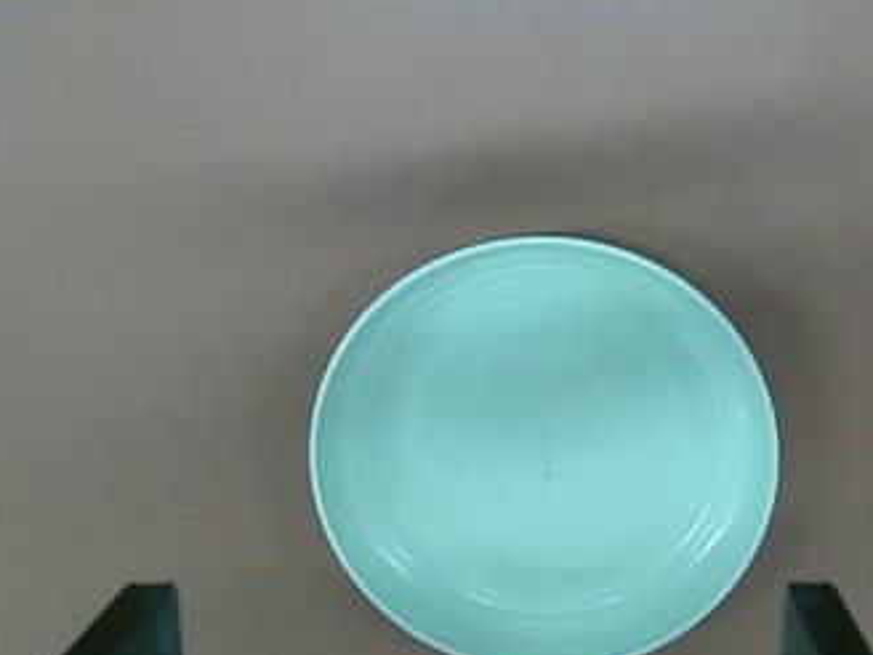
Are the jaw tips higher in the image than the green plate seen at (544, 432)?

No.

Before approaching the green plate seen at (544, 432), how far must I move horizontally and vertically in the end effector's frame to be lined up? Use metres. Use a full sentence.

The sideways and vertical offset from the gripper's axis to the green plate seen at (544, 432) is 0.008 m right and 0.058 m down.

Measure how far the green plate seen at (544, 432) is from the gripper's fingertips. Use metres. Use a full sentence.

The Euclidean distance from the gripper fingertips to the green plate is 0.291 m.

